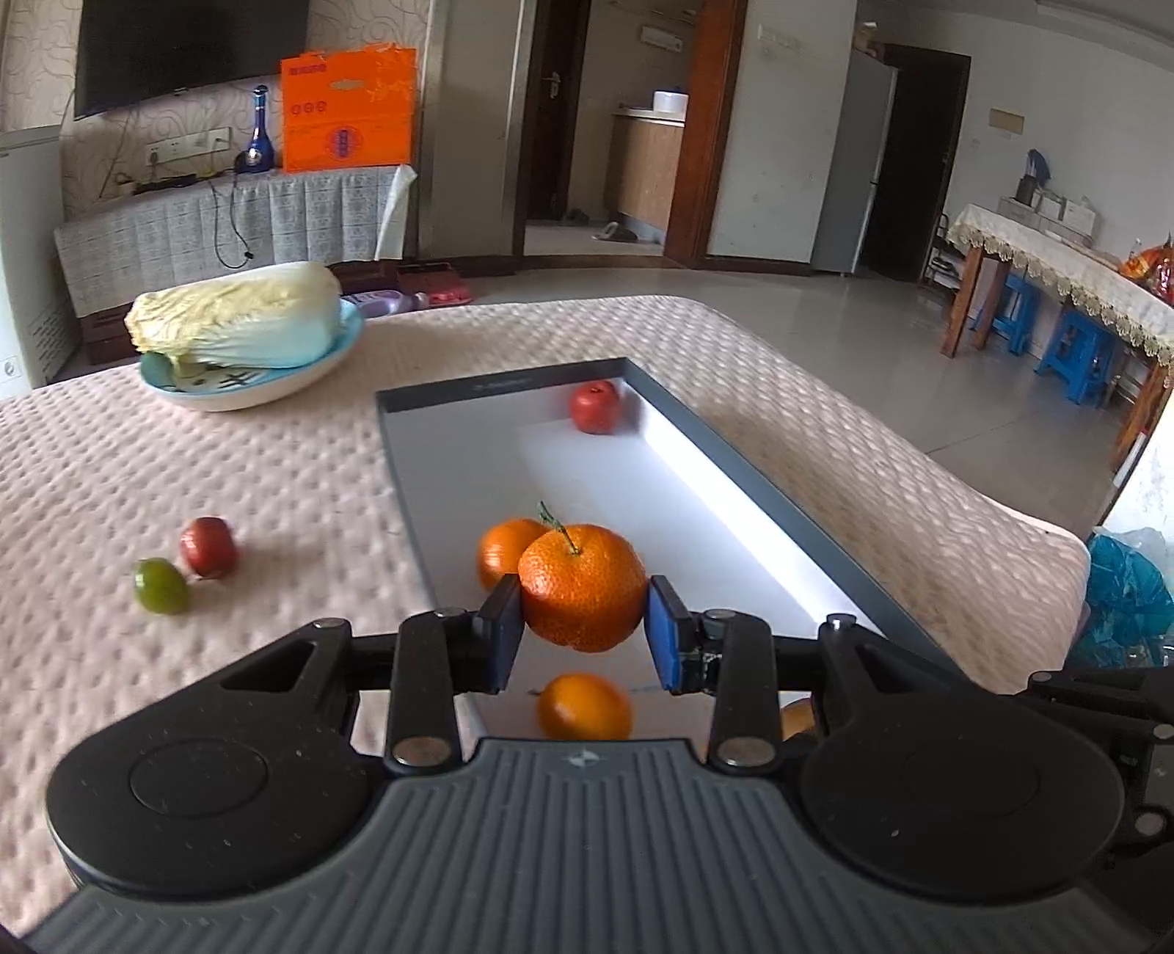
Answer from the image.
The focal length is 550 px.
### the red apple at (593, 402) broader than 0.5 inches
Options: Yes | No
Yes

### From the cabbage at (275, 316), how far is the red apple at (593, 402)?
Options: 9.6 inches | 17.3 inches
9.6 inches

### What distance separates the orange at (499, 551) from the camera?
Options: 2.6 inches | 5.7 inches | 3.8 inches | 8.6 inches
8.6 inches

### What depth does the camera see the red apple at (593, 402) at?
Options: 5.9 inches | 9.0 inches | 13.7 inches | 21.0 inches
13.7 inches

